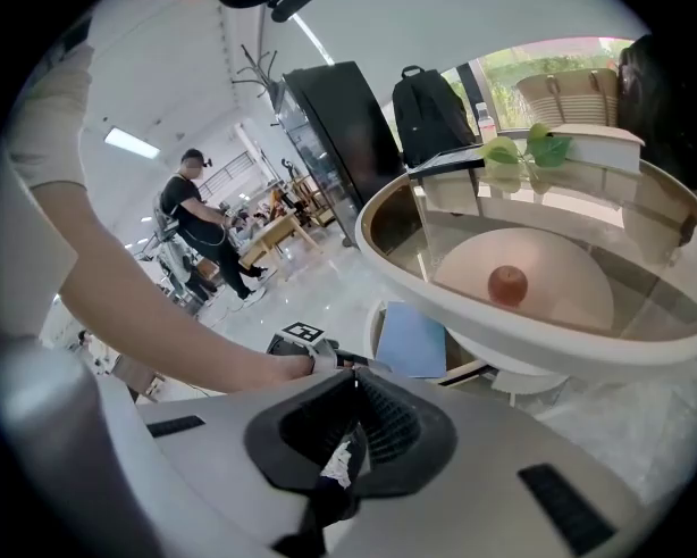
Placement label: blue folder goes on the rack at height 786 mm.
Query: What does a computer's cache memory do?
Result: Cache memory keeps recently or frequently used data close to the processor so it can be accessed faster.
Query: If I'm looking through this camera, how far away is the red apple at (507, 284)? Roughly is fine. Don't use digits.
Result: Twenty-four centimetres
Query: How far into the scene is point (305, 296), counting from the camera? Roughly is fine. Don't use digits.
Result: One hundred twenty-two centimetres
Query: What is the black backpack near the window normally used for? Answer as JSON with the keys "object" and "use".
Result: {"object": "backpack", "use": "carrying belongings on your back"}
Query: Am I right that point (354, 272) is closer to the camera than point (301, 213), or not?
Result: Yep
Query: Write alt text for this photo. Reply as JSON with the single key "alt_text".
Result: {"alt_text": "Fisheye view past a gripper toward a round glass-topped table with a white rim and a round reddish object, with a person in black standing in a bright room behind."}
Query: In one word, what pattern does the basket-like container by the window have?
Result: Striped
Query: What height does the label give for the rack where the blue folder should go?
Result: The label gives a height of 786 mm.
